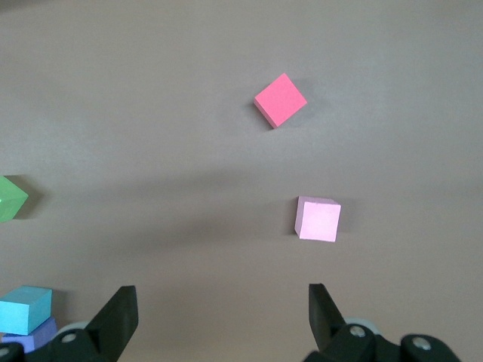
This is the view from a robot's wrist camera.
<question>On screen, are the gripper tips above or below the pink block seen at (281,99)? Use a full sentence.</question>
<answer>In the camera image, the gripper tips are below the pink block seen at (281,99).</answer>
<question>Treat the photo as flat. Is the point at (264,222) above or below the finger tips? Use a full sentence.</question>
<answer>In the photo, the point at (264,222) is above the finger tips.</answer>
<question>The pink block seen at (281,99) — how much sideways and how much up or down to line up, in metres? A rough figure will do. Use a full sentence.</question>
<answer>The end effector points straight at the pink block seen at (281,99) after shifting 0.07 metres to the right and 0.15 metres up.</answer>
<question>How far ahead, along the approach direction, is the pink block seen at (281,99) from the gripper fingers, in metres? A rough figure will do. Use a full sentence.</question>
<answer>The fingertips would draw level with the pink block seen at (281,99) after a forward move of 0.31 metres.</answer>
